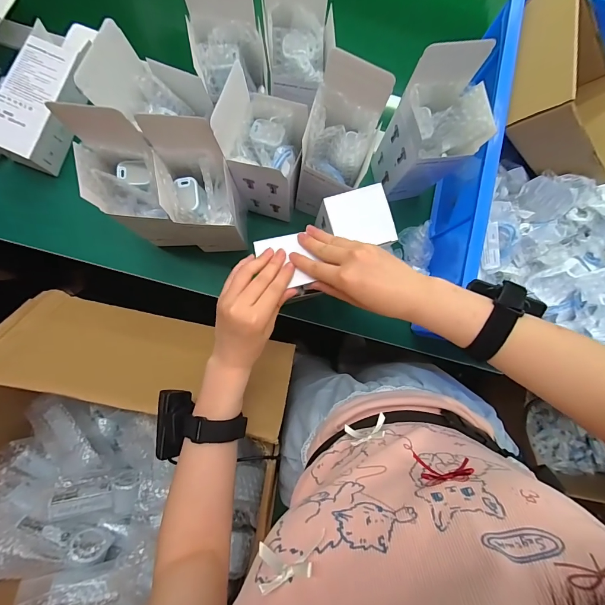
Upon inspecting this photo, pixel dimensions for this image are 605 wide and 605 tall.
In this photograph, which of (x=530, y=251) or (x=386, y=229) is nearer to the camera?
(x=386, y=229)

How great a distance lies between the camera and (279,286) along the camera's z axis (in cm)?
34.2

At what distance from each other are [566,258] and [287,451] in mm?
476

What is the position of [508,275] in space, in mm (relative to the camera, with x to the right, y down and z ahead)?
(316, -41, 517)

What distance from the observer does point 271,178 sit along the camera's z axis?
1.311 feet

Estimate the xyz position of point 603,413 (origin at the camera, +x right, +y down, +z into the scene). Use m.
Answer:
(0.229, 0.085, 0.257)

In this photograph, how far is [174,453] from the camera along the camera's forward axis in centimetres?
35.8

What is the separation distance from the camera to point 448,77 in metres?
0.361

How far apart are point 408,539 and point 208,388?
0.233 m

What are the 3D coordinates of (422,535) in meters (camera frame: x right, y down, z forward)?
(0.068, 0.132, 0.192)

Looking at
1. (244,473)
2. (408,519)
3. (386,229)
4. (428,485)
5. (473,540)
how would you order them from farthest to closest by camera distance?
1. (244,473)
2. (386,229)
3. (428,485)
4. (408,519)
5. (473,540)

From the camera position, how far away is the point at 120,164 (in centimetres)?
38.0

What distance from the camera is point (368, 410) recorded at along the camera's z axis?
0.383 metres

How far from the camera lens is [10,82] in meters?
0.458

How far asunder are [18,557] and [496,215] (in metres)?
0.919

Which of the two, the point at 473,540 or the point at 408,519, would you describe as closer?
the point at 473,540

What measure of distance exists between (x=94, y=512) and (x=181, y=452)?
0.429 meters

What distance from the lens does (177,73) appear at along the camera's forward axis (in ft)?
1.242

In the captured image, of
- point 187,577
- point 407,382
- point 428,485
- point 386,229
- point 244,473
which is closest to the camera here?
point 428,485

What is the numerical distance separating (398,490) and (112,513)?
64.1 centimetres

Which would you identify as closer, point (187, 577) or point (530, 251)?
point (187, 577)

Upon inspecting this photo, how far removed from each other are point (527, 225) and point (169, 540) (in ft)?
1.910

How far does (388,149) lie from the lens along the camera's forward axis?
1.538 ft
